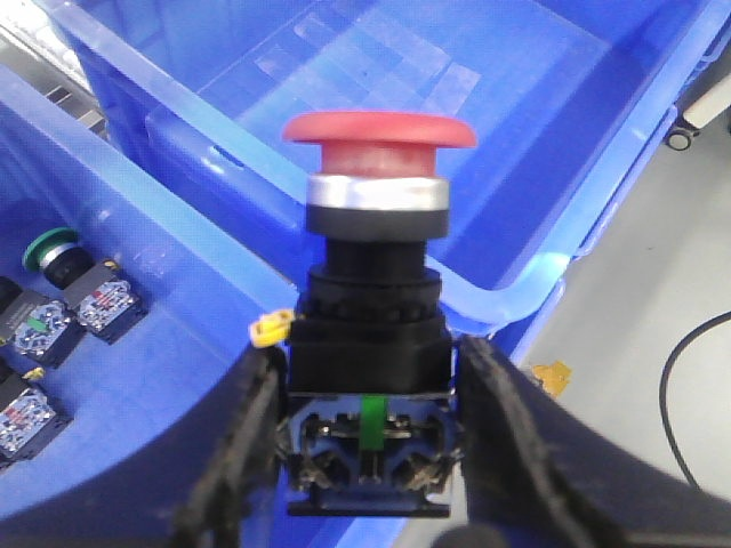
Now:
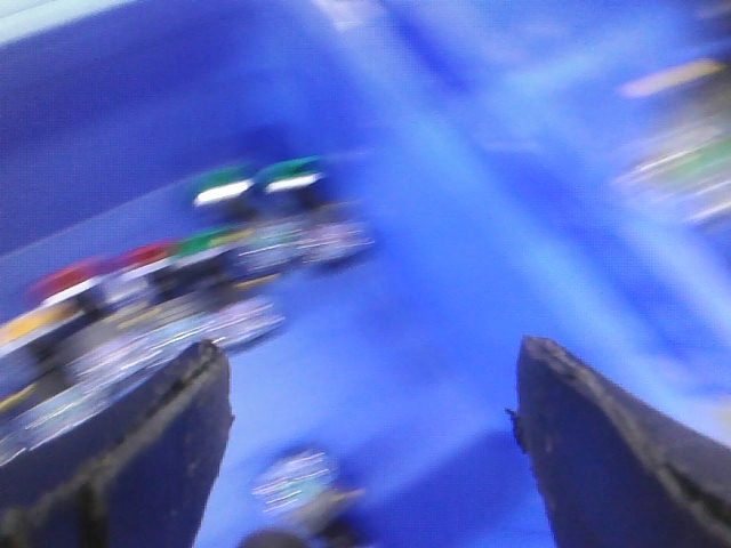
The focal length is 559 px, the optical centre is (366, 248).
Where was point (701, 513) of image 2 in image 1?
on the gripper
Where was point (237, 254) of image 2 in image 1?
out of view
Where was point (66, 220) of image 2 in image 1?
out of view
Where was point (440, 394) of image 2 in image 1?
hidden
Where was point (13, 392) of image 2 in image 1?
out of view
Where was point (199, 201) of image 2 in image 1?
out of view
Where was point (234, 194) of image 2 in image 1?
out of view
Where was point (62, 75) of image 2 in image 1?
out of view
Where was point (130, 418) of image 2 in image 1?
on the gripper
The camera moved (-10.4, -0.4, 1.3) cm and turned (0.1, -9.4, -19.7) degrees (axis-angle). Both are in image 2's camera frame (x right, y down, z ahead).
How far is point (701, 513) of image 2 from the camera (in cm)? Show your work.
Match in image 1: it moves with the camera, so can't triangulate
Estimated depth ≈ 6.2 cm
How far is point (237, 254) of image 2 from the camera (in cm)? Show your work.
Match in image 1: out of view, so can't triangulate
Estimated depth ≈ 35.5 cm
